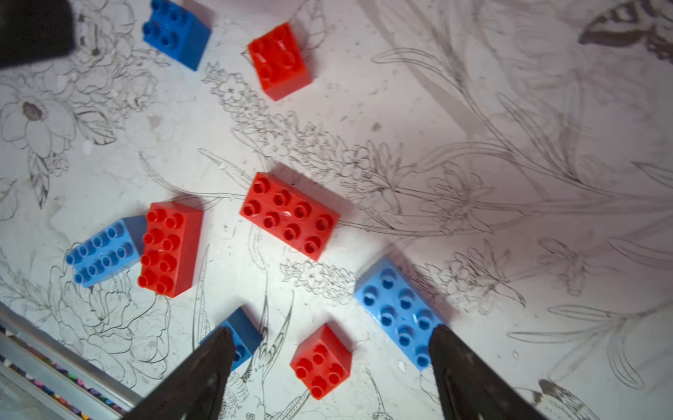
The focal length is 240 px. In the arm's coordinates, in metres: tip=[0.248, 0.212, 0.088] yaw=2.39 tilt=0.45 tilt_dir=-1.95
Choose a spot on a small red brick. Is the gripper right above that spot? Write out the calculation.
Small red brick: pixel (322, 359)
Where the gripper would land: (351, 272)
Error right in the image ~ -0.018 m
Error up in the image ~ -0.052 m
Image right, in the arm's axes = (cos(yaw), sin(yaw)) = (cos(2.39), sin(2.39)) = (-0.731, 0.683)
Image up, in the arm's axes = (-sin(yaw), cos(yaw)) = (-0.683, -0.731)
Move = error right * image right + error up * image up = -0.018 * (-0.731, 0.683) + (-0.052) * (-0.683, -0.731) = (0.049, 0.026) m
New position = tip + move = (0.248, 0.212) + (0.049, 0.026) = (0.297, 0.238) m
Distance to move = sqrt(0.049**2 + 0.026**2) = 0.055 m
Lined up (within 0.02 m)? 0.055 >= 0.02, so no
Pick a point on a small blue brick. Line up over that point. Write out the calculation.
Small blue brick: pixel (242, 333)
Where the gripper would land: (351, 272)
Error right in the image ~ -0.081 m
Error up in the image ~ -0.045 m
Image right, in the arm's axes = (cos(yaw), sin(yaw)) = (cos(2.39), sin(2.39)) = (-0.731, 0.683)
Image up, in the arm's axes = (-sin(yaw), cos(yaw)) = (-0.683, -0.731)
Move = error right * image right + error up * image up = -0.081 * (-0.731, 0.683) + (-0.045) * (-0.683, -0.731) = (0.090, -0.022) m
New position = tip + move = (0.248, 0.212) + (0.090, -0.022) = (0.338, 0.190) m
Distance to move = sqrt(0.090**2 + (-0.022)**2) = 0.093 m
Already lined up (within 0.02 m)? 0.093 >= 0.02, so no
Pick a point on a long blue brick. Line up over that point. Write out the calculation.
Long blue brick: pixel (401, 313)
Where the gripper would land: (351, 272)
Error right in the image ~ 0.034 m
Error up in the image ~ -0.016 m
Image right, in the arm's axes = (cos(yaw), sin(yaw)) = (cos(2.39), sin(2.39)) = (-0.731, 0.683)
Image up, in the arm's axes = (-sin(yaw), cos(yaw)) = (-0.683, -0.731)
Move = error right * image right + error up * image up = 0.034 * (-0.731, 0.683) + (-0.016) * (-0.683, -0.731) = (-0.014, 0.035) m
New position = tip + move = (0.248, 0.212) + (-0.014, 0.035) = (0.234, 0.247) m
Distance to move = sqrt((-0.014)**2 + 0.035**2) = 0.038 m
Already lined up (within 0.02 m)? 0.038 >= 0.02, so no
